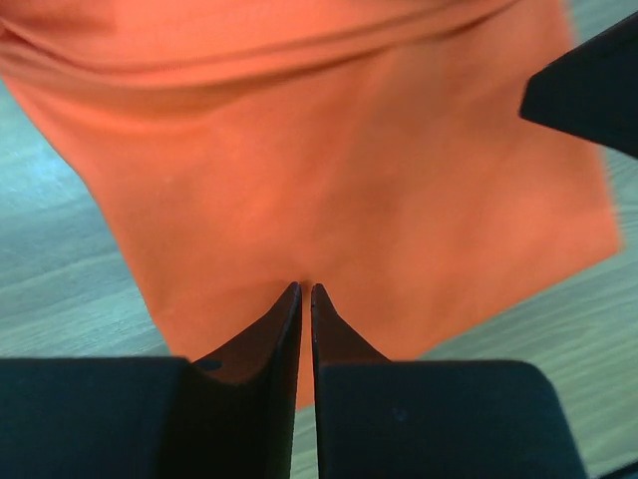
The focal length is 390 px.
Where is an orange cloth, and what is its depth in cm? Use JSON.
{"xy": [260, 145], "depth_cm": 15.8}
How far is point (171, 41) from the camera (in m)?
0.141
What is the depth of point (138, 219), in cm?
15.3
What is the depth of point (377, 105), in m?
0.162
